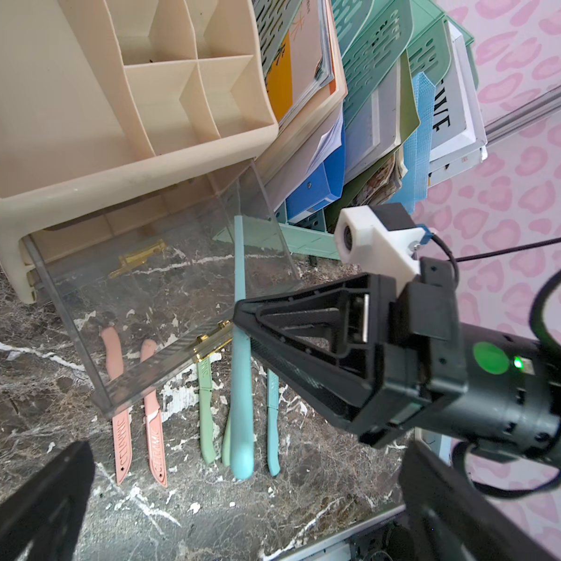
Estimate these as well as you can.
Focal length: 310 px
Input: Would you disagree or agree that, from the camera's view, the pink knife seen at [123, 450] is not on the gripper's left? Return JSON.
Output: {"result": "disagree"}
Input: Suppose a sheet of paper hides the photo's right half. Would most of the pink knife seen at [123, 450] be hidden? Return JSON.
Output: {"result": "no"}
